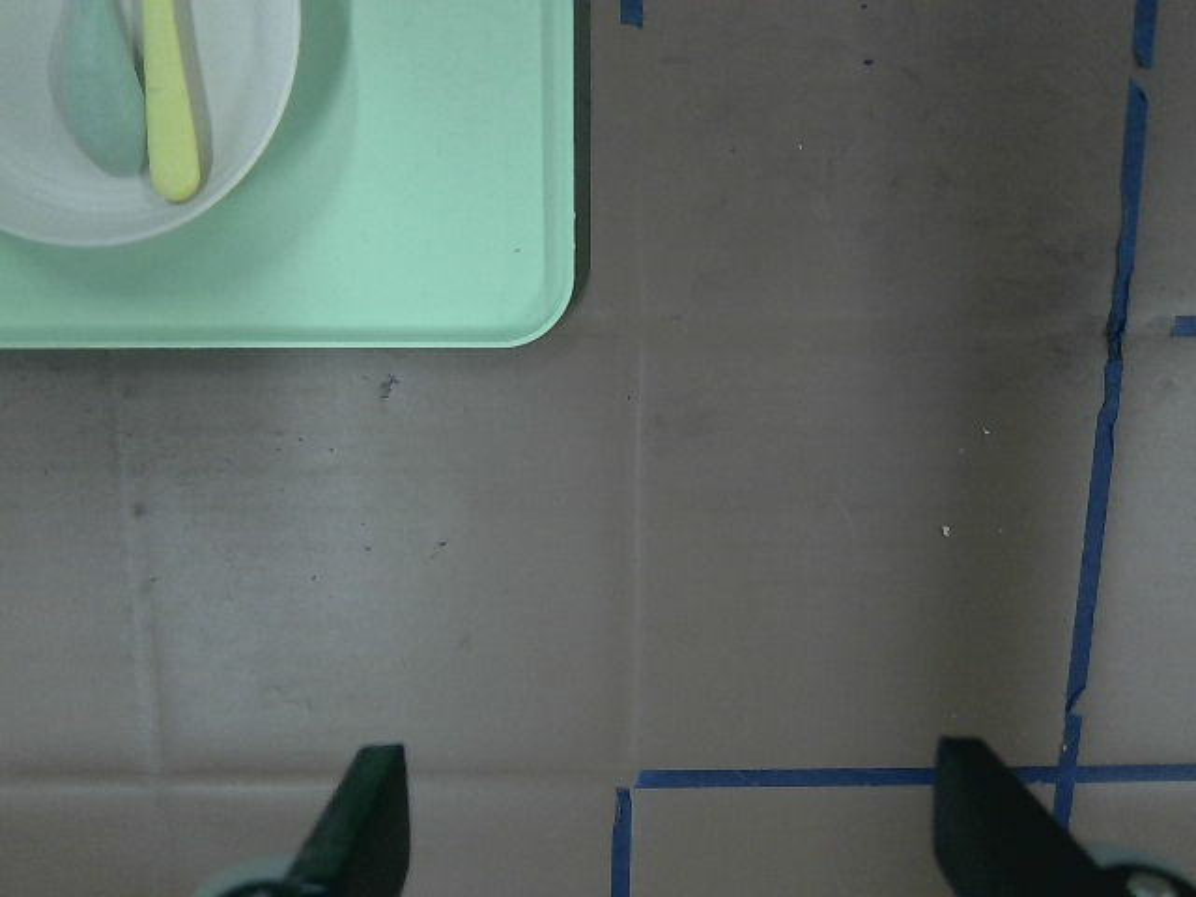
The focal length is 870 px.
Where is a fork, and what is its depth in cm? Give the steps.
Position in the image: (169, 105)
Endpoints: (144, 102), (193, 100)
Span in the image = sqrt((193 - 144)^2 + (102 - 100)^2) = 49 px
Actual span: about 2.1 cm
Depth = focal length * actual span / span in the image = 870 * 2.1 / 49 = 37.3 cm
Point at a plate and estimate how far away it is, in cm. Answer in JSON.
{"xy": [234, 139], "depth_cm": 39.7}
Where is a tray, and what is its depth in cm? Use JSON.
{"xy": [374, 260], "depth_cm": 40.9}
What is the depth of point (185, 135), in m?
0.386
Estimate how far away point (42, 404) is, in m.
0.421
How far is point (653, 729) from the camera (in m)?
0.453
